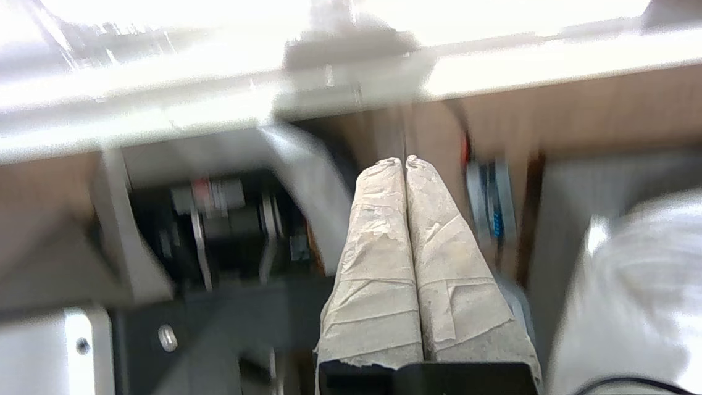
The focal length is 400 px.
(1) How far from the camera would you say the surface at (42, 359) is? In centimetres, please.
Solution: 28.4
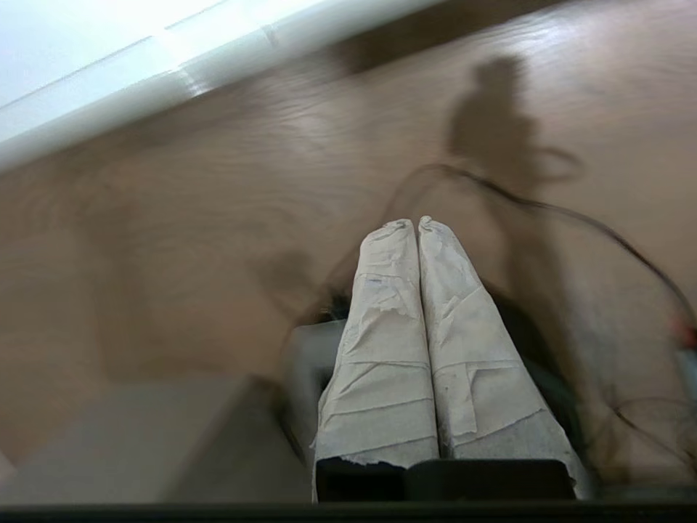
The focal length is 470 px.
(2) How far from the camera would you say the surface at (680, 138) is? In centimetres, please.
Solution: 69.1
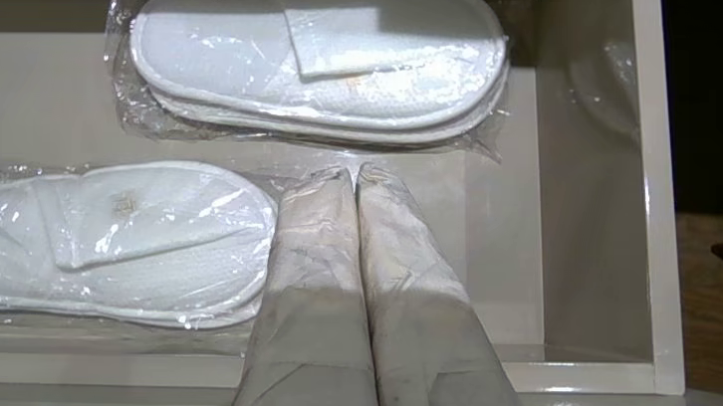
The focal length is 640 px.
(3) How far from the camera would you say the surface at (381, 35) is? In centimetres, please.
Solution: 43.9
